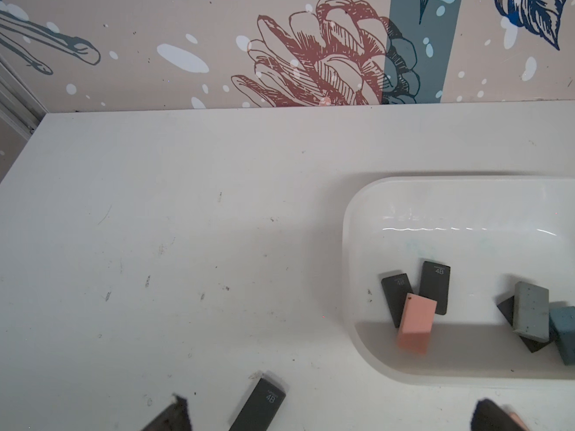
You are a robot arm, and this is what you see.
Edge to edge, how wide is the speckled grey eraser at (532, 296)? Use a full sentence.

The speckled grey eraser at (532, 296) measures 29 millimetres across.

What is the real-world size of the speckled grey eraser at (532, 296) at its longest? Use a full sentence.

The object referred to as the speckled grey eraser at (532, 296) is roughly 45 millimetres long.

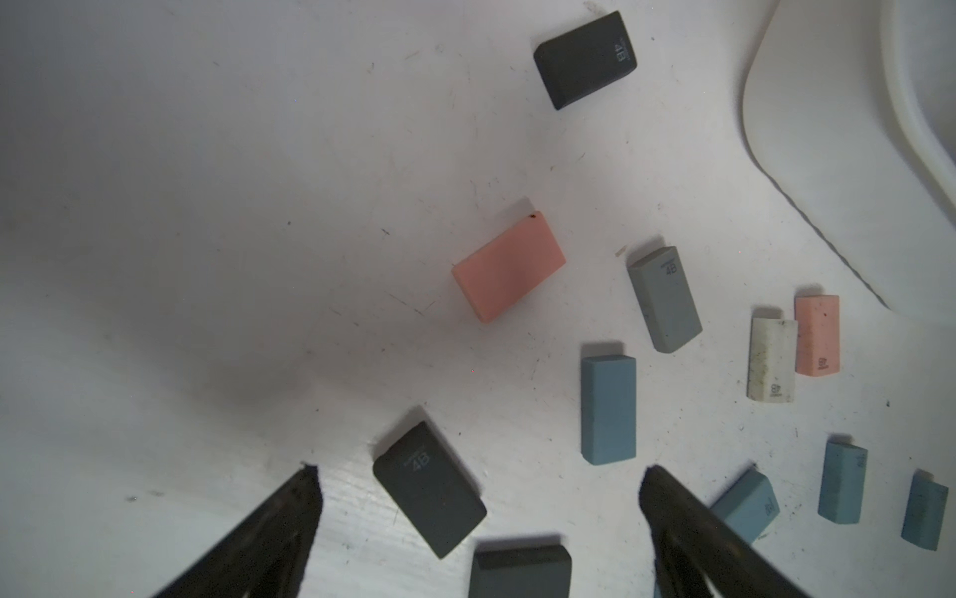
Edge to edge, how wide is the blue eraser at (609, 372)? Use a full sentence.

The blue eraser at (609, 372) measures 26 millimetres across.

What is the real-world size of the salmon eraser at (513, 264) at its longest? Use a full sentence.

The object referred to as the salmon eraser at (513, 264) is roughly 45 millimetres long.

